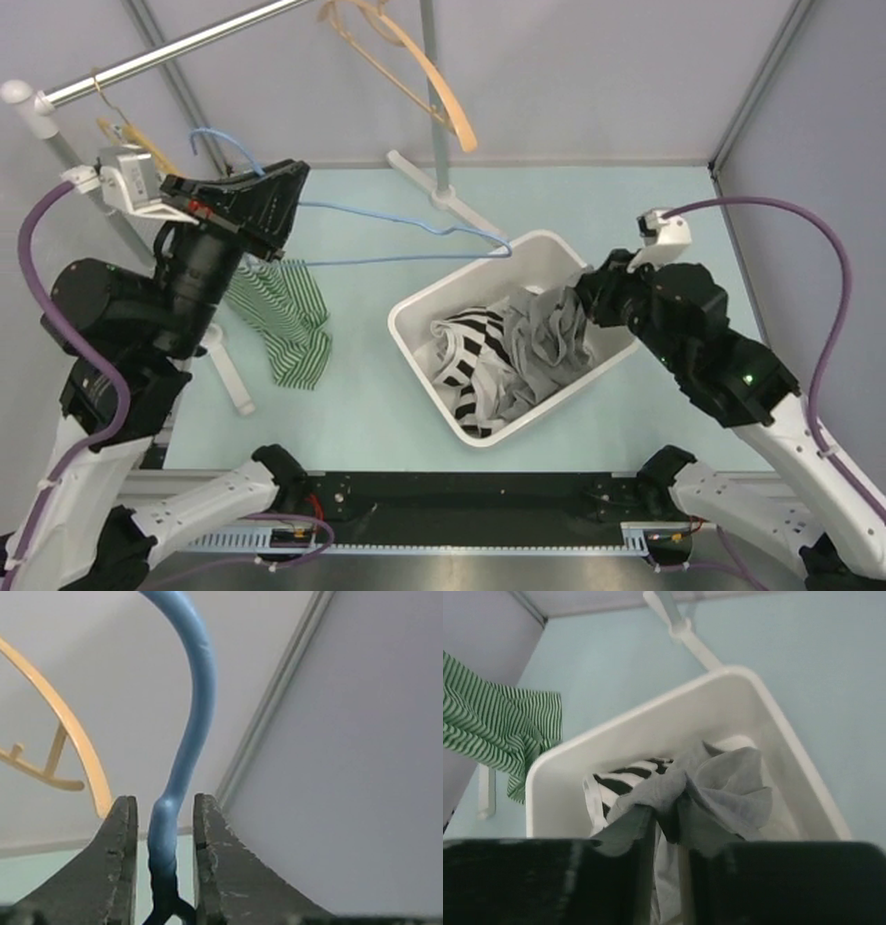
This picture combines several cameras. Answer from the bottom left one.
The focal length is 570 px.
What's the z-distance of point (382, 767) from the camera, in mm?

about 981 mm

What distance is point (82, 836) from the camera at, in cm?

about 104.2 cm

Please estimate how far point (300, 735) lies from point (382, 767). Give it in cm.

about 18.1 cm

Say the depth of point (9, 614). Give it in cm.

about 70.0 cm

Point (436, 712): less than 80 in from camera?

yes

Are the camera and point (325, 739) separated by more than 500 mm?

yes

